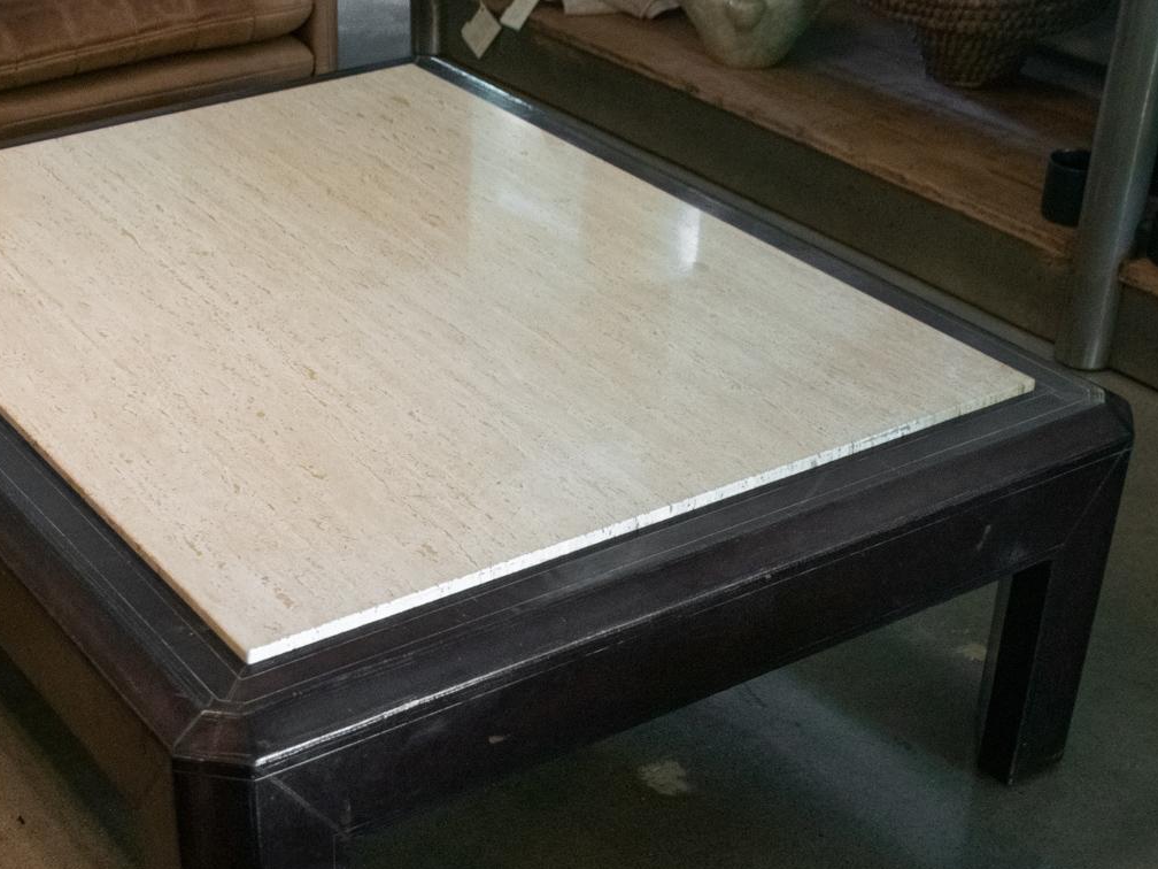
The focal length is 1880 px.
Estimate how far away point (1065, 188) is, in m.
2.355
